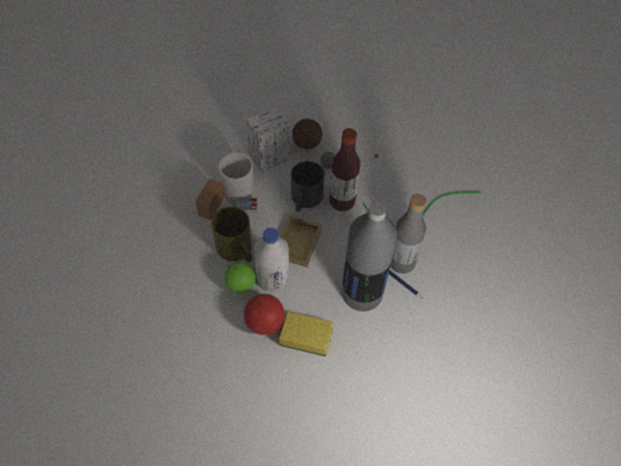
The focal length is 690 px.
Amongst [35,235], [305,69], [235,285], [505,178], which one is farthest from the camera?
[305,69]

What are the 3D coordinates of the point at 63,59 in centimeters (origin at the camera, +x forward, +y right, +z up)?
(179.3, -64.3, 45.1)

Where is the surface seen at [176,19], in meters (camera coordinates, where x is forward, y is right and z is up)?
(1.884, -0.368, 0.583)

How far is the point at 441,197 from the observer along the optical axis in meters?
1.58

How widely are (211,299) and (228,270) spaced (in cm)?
7.7

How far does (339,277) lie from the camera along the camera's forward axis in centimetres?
146.5

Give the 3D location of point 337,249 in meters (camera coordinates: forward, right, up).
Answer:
(1.501, 0.058, -0.037)

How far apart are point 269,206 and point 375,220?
42.4cm

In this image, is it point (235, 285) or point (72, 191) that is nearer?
point (235, 285)

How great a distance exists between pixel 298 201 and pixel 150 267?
0.34 metres

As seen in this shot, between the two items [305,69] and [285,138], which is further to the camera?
[305,69]

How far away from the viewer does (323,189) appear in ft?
5.07

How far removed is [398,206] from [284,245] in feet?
1.13

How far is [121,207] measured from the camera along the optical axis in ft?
5.08

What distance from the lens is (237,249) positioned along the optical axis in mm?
1444

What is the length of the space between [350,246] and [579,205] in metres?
0.64

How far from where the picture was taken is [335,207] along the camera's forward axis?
1553mm

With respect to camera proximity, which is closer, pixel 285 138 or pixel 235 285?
pixel 235 285

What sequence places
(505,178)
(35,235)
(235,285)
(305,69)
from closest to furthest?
(235,285), (35,235), (505,178), (305,69)

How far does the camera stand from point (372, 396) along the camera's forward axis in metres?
1.33

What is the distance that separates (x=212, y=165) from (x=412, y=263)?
528mm

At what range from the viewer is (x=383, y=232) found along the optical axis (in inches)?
47.63

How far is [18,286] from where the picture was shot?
4.713 feet
